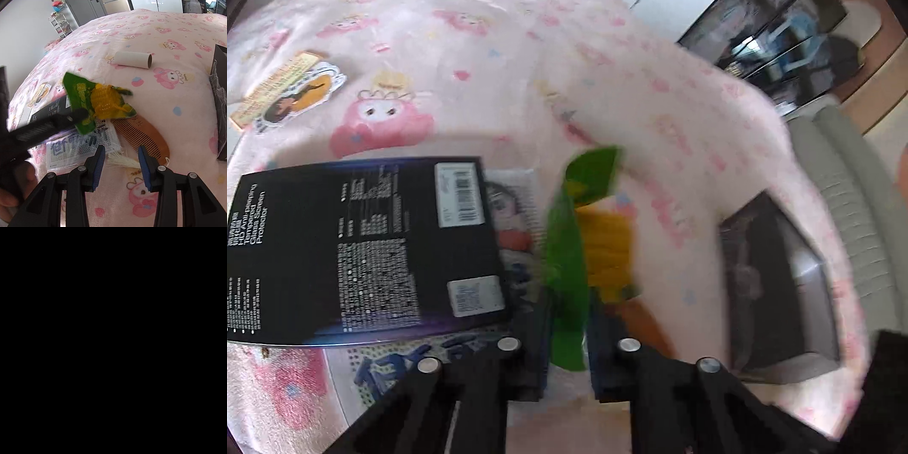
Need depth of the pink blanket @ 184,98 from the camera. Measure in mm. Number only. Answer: 179
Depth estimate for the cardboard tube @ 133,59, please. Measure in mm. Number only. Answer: 252
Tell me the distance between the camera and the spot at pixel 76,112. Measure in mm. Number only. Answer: 145
